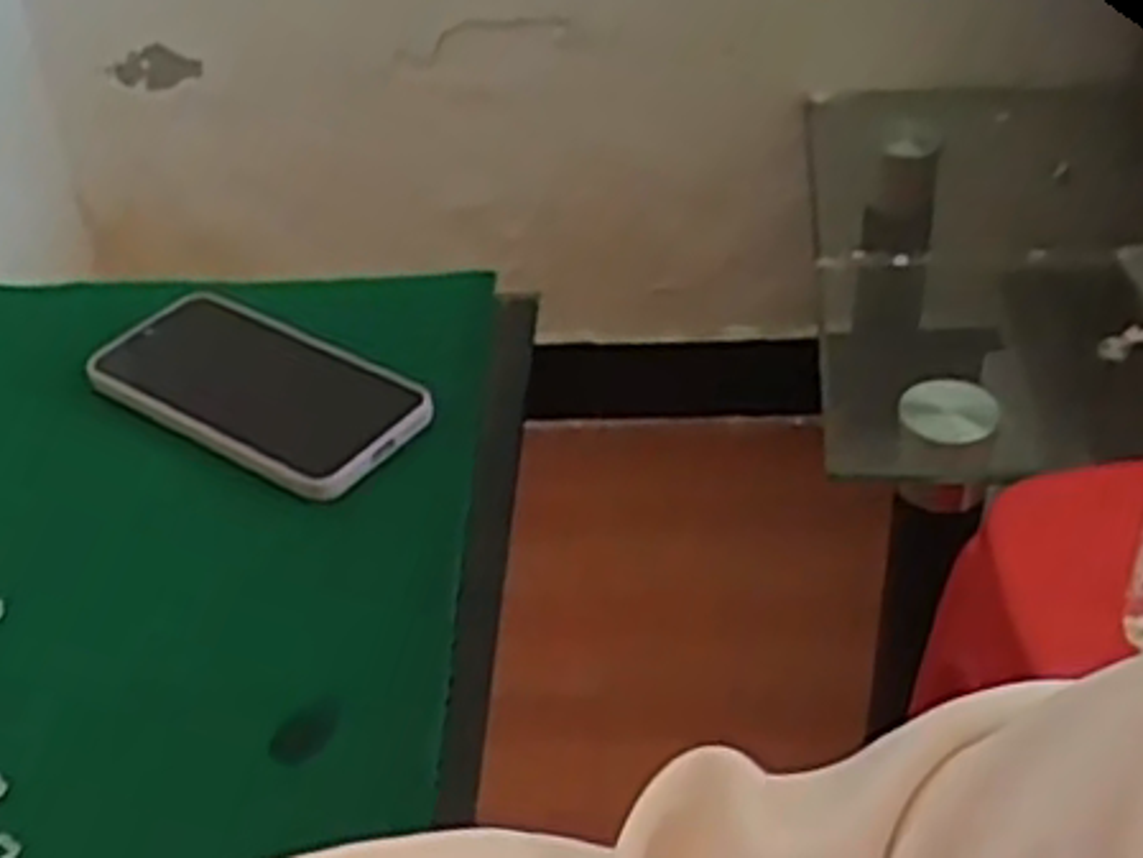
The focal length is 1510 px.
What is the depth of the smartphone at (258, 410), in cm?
69.0
